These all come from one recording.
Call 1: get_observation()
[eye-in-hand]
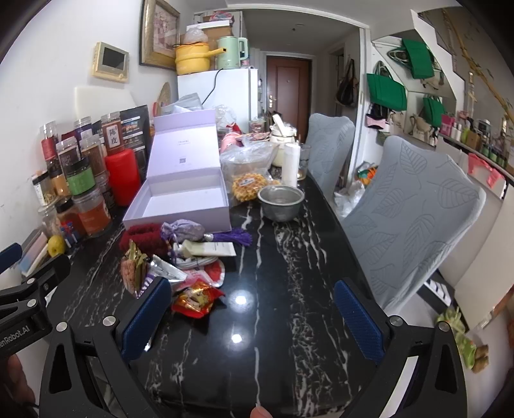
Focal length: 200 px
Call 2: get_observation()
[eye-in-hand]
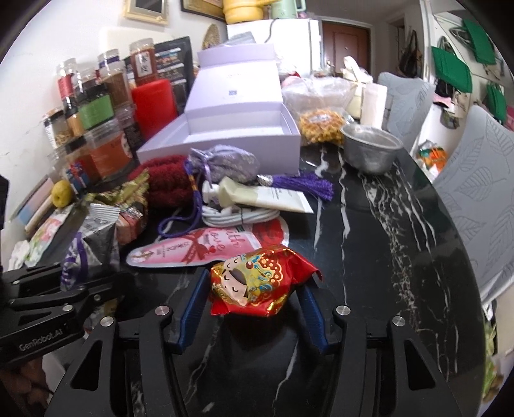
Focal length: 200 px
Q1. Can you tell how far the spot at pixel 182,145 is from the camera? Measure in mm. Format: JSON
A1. {"value_mm": 223}

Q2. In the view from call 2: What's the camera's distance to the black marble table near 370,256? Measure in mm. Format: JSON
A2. {"value_mm": 152}

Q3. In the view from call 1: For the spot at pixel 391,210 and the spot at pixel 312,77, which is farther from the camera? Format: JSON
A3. {"value": "spot at pixel 312,77"}

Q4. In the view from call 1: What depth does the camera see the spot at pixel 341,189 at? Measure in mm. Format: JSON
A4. {"value_mm": 2029}

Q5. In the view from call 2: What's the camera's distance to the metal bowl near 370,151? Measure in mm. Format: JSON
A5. {"value_mm": 211}

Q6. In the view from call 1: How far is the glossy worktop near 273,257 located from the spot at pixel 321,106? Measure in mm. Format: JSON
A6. {"value_mm": 3576}

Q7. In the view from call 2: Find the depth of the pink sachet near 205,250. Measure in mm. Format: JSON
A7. {"value_mm": 162}

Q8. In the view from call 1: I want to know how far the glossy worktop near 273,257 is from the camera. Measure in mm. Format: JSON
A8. {"value_mm": 336}

